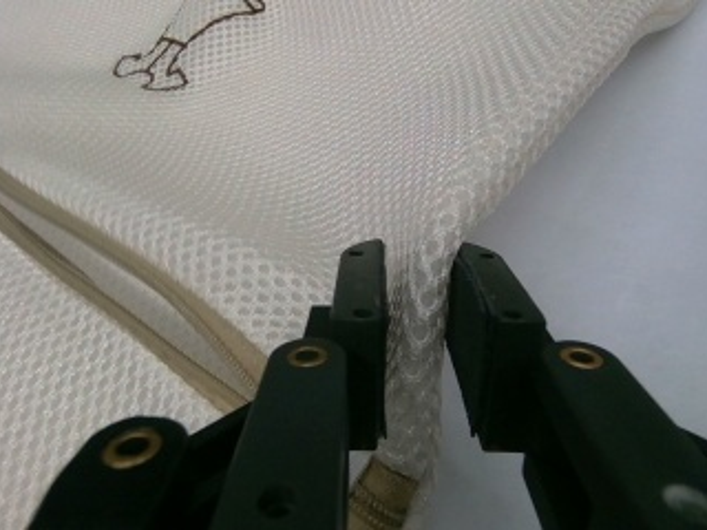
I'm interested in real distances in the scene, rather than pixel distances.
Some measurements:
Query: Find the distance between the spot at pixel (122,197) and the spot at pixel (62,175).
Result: About 3 cm
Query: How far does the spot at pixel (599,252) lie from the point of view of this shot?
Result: About 15 cm
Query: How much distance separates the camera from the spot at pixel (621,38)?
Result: About 16 cm
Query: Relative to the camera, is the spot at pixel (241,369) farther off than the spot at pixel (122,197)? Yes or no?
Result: No
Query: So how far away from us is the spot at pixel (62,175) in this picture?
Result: About 18 cm
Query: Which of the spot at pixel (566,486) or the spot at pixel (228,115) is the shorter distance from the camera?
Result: The spot at pixel (566,486)
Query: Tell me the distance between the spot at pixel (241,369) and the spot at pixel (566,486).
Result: About 8 cm
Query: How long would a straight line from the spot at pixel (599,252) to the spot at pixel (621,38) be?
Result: About 8 cm
